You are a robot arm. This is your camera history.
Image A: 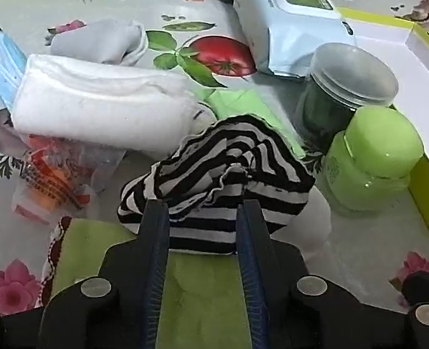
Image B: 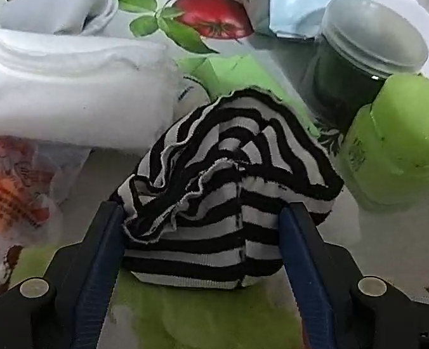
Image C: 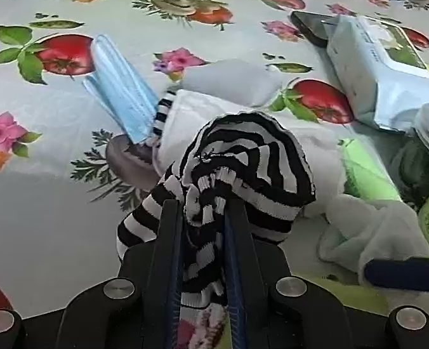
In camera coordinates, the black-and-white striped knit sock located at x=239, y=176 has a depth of 13.0 cm.
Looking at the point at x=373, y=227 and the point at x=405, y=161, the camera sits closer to the point at x=373, y=227.
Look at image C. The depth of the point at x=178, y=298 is 9.4 cm.
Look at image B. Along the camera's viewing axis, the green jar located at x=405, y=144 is 16.7 cm out.
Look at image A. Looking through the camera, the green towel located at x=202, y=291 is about 17.1 cm away.
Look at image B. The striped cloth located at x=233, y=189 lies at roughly 11.6 cm from the camera.
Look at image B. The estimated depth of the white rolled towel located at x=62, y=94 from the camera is 14.2 cm.
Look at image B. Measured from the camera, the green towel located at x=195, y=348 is 12.2 cm away.
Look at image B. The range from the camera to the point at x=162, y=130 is 14.7 cm.
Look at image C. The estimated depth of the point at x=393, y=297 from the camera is 19.8 cm.
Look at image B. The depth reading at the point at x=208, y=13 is 28.6 cm.
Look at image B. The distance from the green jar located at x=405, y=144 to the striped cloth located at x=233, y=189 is 9.9 cm.
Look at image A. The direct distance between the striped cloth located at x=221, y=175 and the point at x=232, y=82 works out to 17.8 cm.
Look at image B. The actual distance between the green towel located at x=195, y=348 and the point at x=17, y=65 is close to 12.7 cm.
